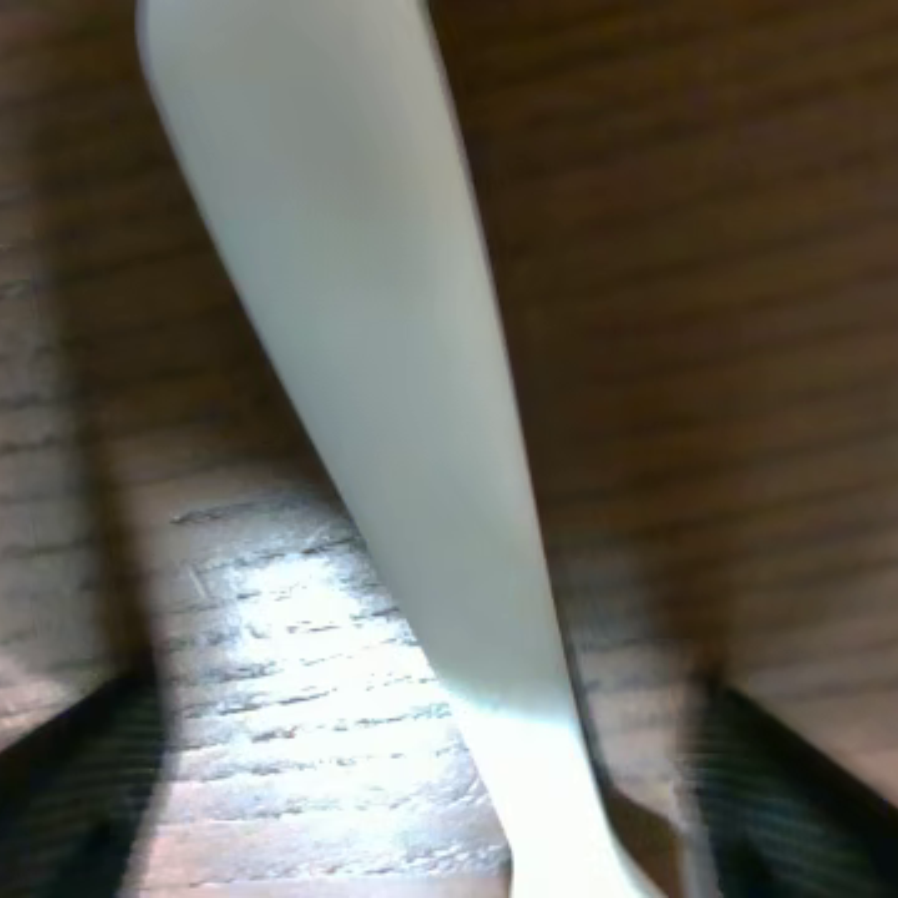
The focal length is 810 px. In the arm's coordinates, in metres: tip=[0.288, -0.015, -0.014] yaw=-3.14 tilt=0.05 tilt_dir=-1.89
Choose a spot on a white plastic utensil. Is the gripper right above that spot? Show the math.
White plastic utensil: at (298, 83)
Going straight down, the gripper lands at: (419, 727)
Offset right in the image ≈ -0.010 m
Offset up in the image ≈ 0.071 m
Image right, in the arm's axes = (cos(yaw), sin(yaw)) = (cos(-3.14), sin(-3.14)) = (-1.000, -0.002)
Image up, in the arm's axes = (-sin(yaw), cos(yaw)) = (0.002, -1.000)
Move = offset right * image right + offset up * image up = -0.010 * (-1.000, -0.002) + 0.071 * (0.002, -1.000) = (0.010, -0.071) m
Goal = tip + move = (0.288, -0.015) + (0.010, -0.071) = (0.298, -0.086) m
Distance to move = sqrt(0.010^2 + (-0.071)^2) = 0.072 m
Lined up (within 0.02 m)? 0.072 >= 0.02, so no
